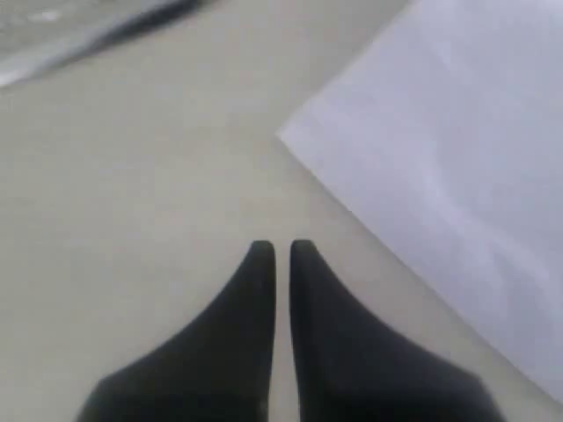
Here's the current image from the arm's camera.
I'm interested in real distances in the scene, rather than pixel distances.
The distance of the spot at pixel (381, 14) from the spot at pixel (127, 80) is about 102 millimeters.
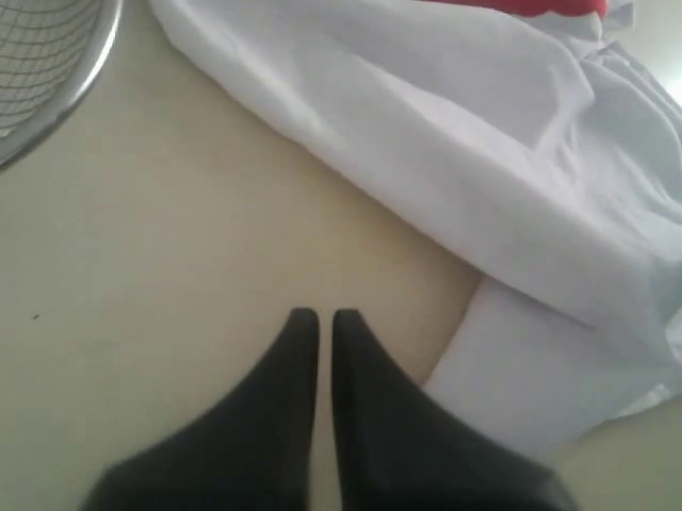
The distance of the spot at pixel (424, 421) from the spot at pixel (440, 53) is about 255 millimeters.
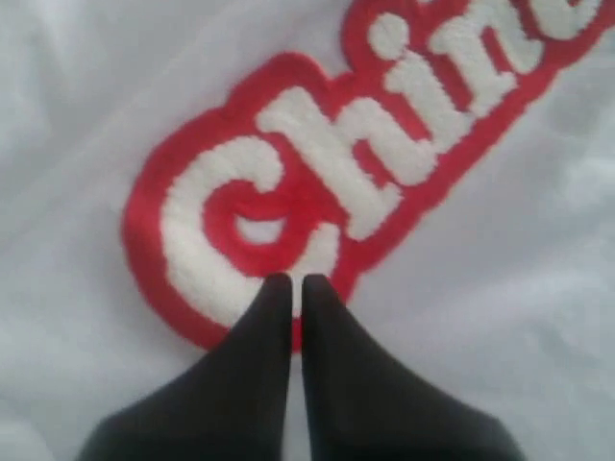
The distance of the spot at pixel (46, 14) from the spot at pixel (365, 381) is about 152 millimeters.
